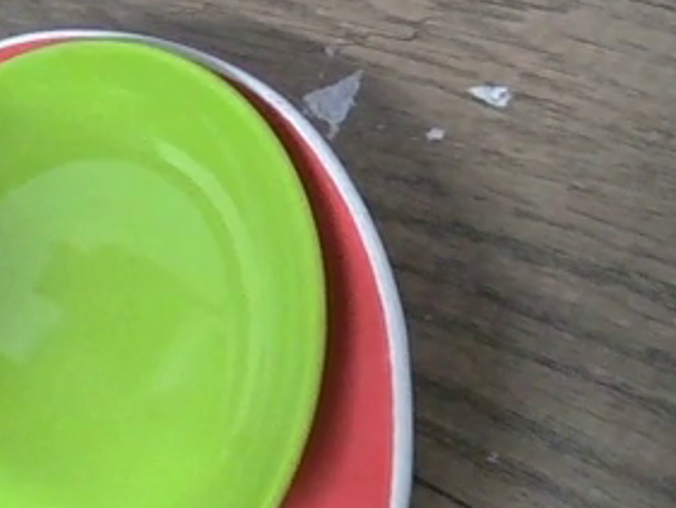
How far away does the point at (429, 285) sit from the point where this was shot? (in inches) 8.9
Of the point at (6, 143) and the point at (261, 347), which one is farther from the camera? point at (6, 143)
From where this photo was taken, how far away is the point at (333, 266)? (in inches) 7.7
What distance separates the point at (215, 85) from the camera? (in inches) 8.4
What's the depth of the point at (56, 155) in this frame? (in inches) 9.6
